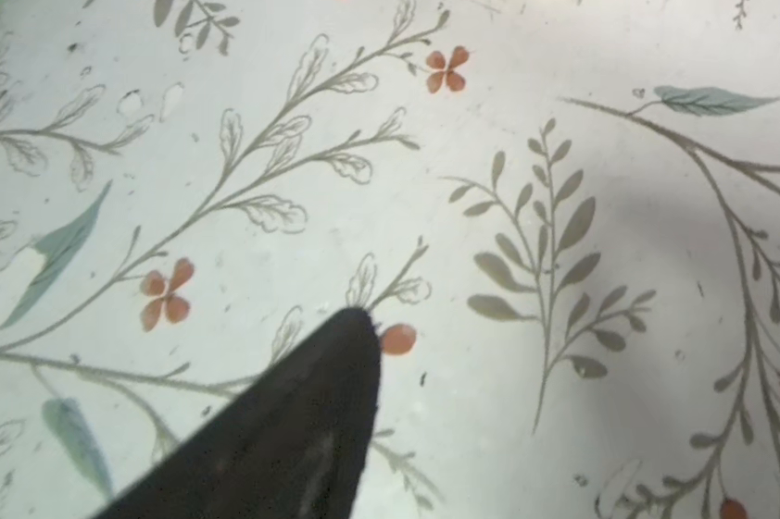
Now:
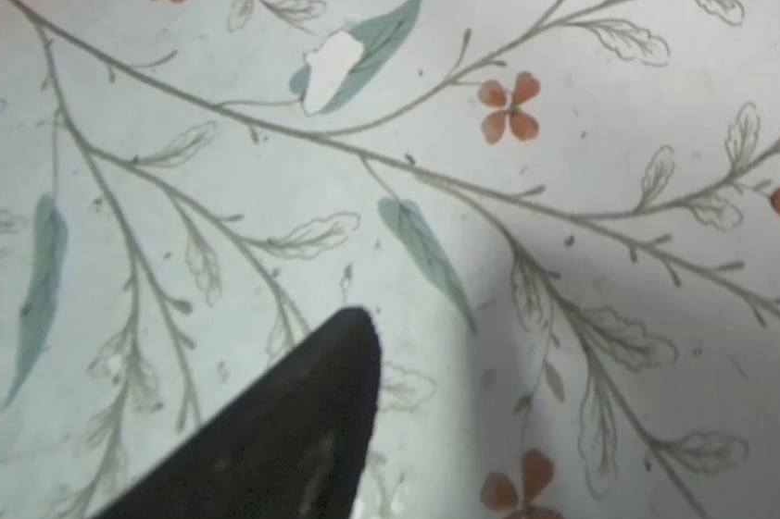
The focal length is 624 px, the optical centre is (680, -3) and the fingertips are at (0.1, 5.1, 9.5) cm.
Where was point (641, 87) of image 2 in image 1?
[280, 255]
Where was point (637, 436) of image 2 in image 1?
out of view
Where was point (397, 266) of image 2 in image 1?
[53, 465]
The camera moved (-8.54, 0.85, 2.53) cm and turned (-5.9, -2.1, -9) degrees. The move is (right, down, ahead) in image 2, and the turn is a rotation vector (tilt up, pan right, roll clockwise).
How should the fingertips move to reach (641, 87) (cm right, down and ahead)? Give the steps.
Match in image 1: (280, 255)
Lens distortion: small
With the camera's turn undone = (280, 255) rotated by (5.9, 2.1, 9) degrees = (295, 118)
Shift in x = 295 - 641 = -346 px
Pixels from centre = 295 - 680 = -385 px
Depth = (focal length * move right - pixels from centre * move ahead) / shift = (624 * (-8.54) - (-385) * 2.53) / (-346) = (-5328.96 - (-974.05)) / (-346) = -4354.91 / (-346) = 12.6 cm
Right of the camera = (x - centre x) * depth / focal length = (641 - 680) * 12.6 / 624 = -0.8 cm
Down from the camera = (y - centre y) * depth / focal length = (87 - (-3)) * 12.6 / 624 = 1.8 cm
Offset = (right, down, depth) - fingertips = (-0.8, 1.8, 12.6) - (0.1, 5.1, 9.5) = (-0.9, -3.3, 3.1) cm
Would closing now pinch that exact spot? no
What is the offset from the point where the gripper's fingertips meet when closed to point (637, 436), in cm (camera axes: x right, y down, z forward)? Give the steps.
Match in image 1: out of view, so can't triangulate
Depth ~ 10.6 cm
Right of the camera ~ -0.7 cm
Down from the camera ~ 7.0 cm
Offset = (right, down, depth) - fingertips = (-0.7, 7.0, 10.6) - (0.1, 5.1, 9.5) = (-0.8, 1.9, 1.1) cm
Would closing now pinch that exact spot? no
